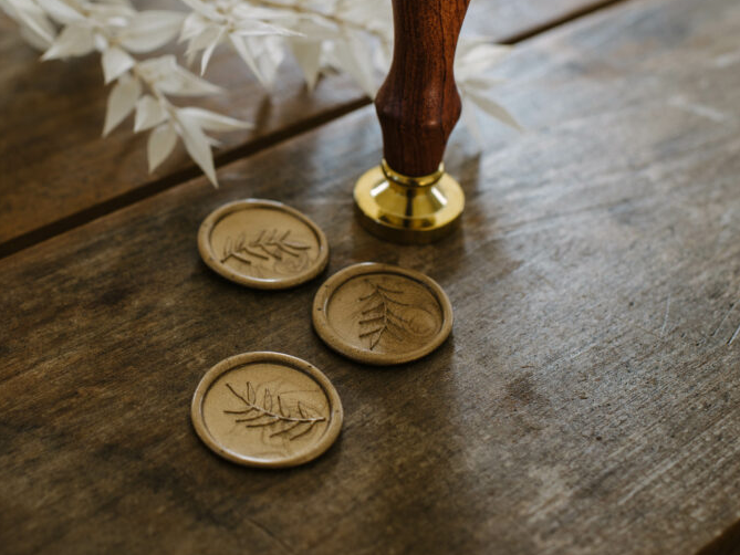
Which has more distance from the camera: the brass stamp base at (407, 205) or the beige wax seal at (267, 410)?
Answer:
brass stamp base
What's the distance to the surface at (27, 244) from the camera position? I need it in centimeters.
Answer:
32.9
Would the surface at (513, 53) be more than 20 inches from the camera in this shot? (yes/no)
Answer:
No
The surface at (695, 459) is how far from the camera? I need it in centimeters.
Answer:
27.8
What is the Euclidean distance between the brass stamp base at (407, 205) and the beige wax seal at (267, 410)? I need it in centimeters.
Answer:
6.9
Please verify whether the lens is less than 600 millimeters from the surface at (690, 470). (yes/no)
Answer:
Yes
